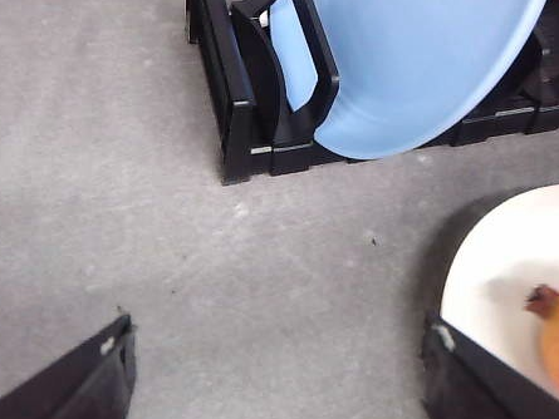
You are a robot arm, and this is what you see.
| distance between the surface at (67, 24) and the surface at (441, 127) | 10.1 in |
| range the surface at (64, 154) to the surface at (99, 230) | 2.1 in |
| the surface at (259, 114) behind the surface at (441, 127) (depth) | 3.0 in |
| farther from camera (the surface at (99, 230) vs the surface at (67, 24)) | the surface at (67, 24) |
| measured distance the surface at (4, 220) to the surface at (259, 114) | 6.1 in |
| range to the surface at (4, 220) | 12.3 in |
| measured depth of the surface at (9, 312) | 11.5 in |
